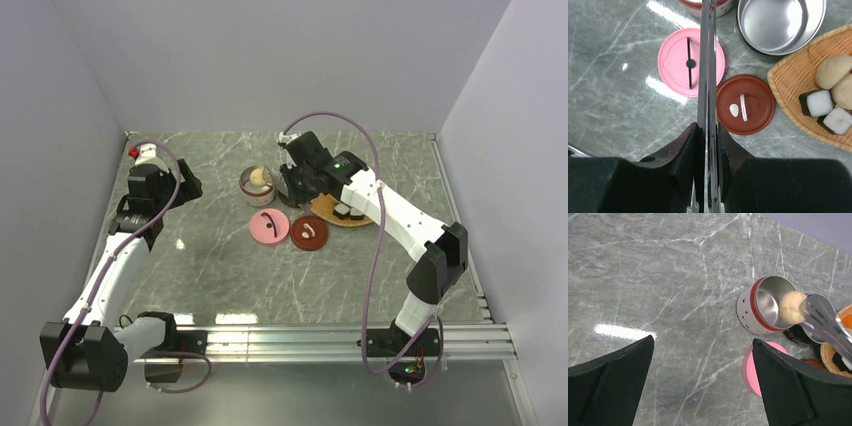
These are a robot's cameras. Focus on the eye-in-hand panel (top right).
Determine the left-right offset of the pink lid near (674, 49) from the fingertips. Tell me briefly. Around 6.5 cm left.
side-to-side offset of the woven tray near (785, 88) from fingertips
Tell me briefly. For the woven tray near (785, 88): 13.0 cm right.
Looking down the gripper's axis, how far ahead of the tips is the pink lid near (674, 49)? Tell me briefly. About 19.4 cm.
Project the fingertip-to-woven tray near (785, 88) vector onto the approach axis: how long is it? Tell me briefly. Close to 13.5 cm.
